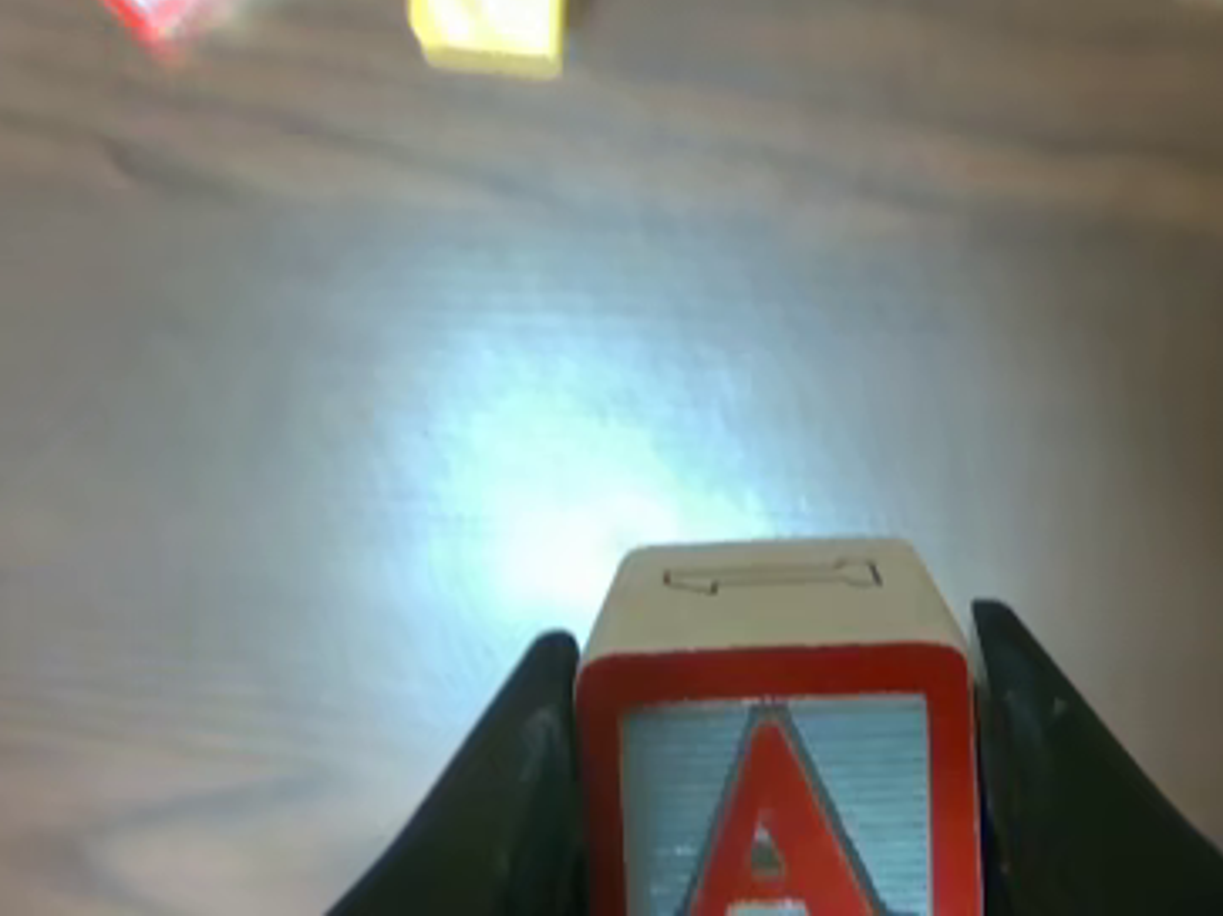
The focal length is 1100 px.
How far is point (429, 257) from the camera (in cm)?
27.4
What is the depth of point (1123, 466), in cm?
28.8
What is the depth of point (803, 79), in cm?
25.6
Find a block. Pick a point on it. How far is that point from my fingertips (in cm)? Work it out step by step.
Where the fingertips would meet: pixel (737, 705), depth: about 9.5 cm
Block: pixel (769, 698), depth: about 7.8 cm
Forward = object depth - fingertip depth = 7.8 - 9.5 = -1.7 cm
Right of the fingertips: about 0.2 cm
Down from the fingertips: about -0.7 cm
Distance = sqrt(forward^2 + right^2 + down^2) = sqrt((-1.7)^2 + 0.2^2 + (-0.7)^2) = 1.8 cm
